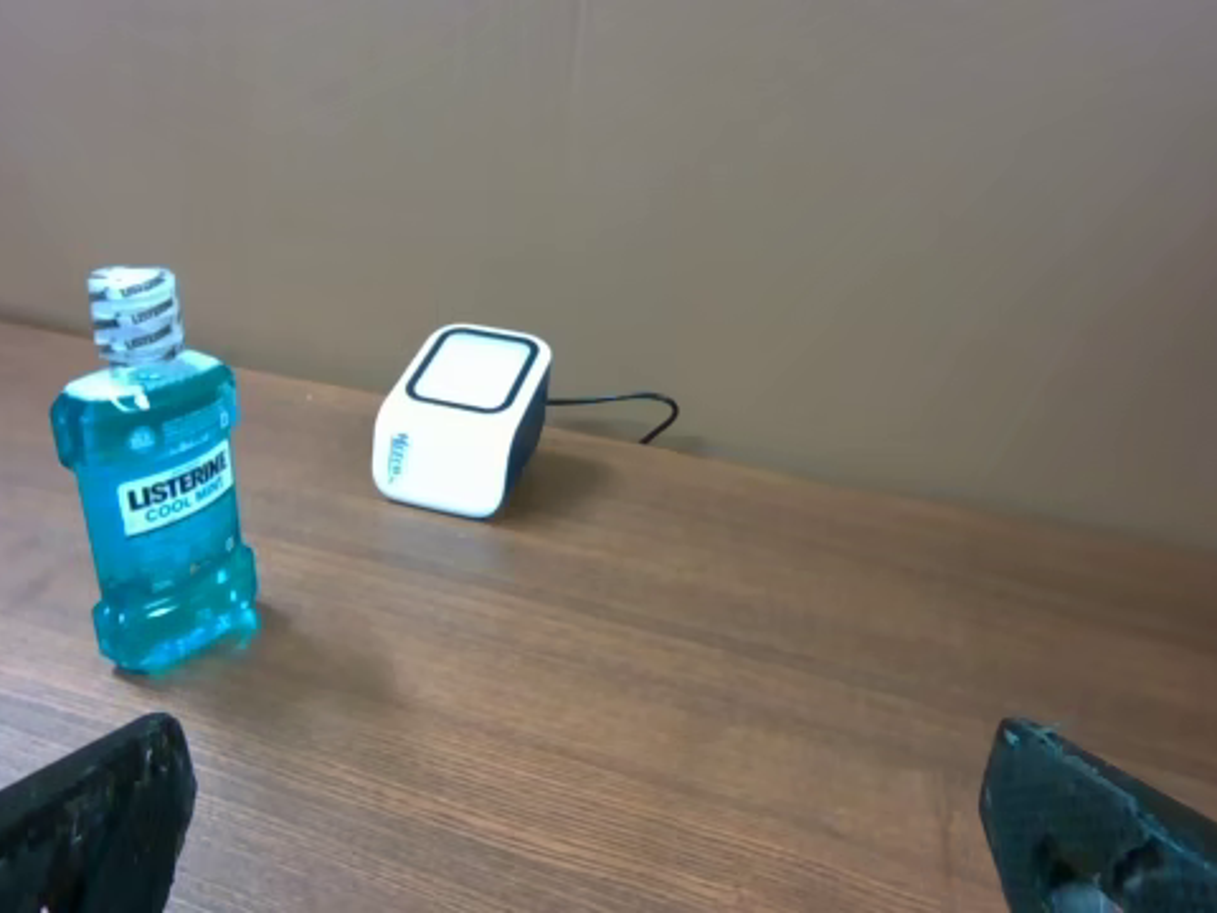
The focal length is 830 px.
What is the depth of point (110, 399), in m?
0.316
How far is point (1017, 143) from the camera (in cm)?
52.6
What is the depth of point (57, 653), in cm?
37.3
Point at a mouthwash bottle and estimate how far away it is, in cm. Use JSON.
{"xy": [148, 414], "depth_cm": 32.4}
